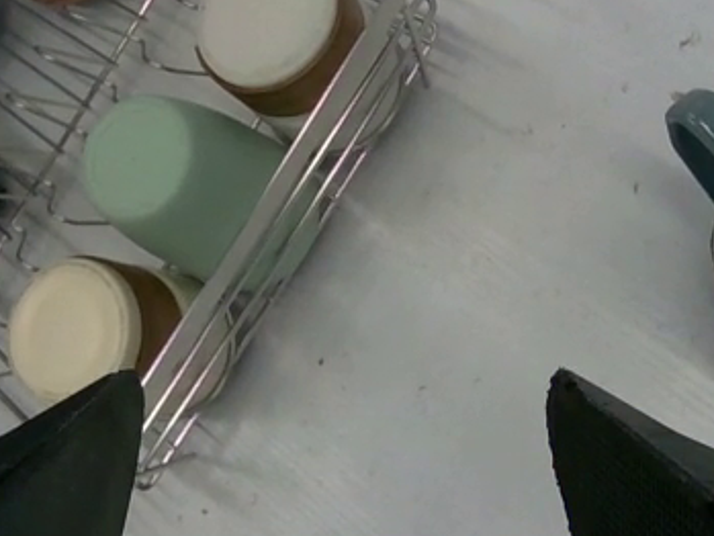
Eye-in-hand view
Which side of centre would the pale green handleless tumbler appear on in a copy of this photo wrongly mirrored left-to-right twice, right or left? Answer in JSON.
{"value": "left"}
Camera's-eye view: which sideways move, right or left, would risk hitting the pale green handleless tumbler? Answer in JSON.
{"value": "left"}
